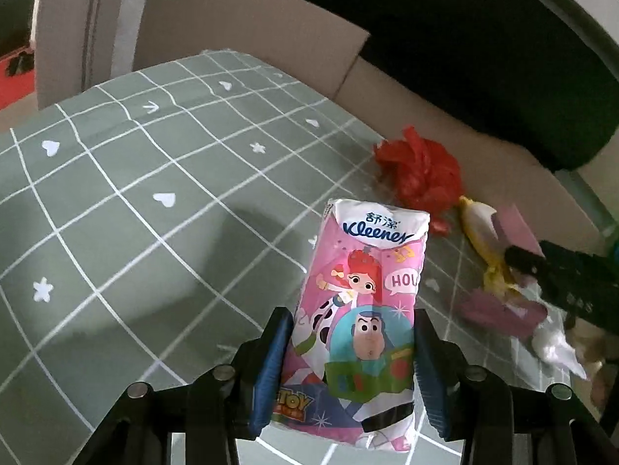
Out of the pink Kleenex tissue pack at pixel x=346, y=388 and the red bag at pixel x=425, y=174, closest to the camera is the pink Kleenex tissue pack.
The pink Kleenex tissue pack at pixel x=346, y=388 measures 4.4 centimetres across.
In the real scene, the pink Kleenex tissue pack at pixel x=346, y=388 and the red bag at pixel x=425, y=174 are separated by 20.8 centimetres, point to point.
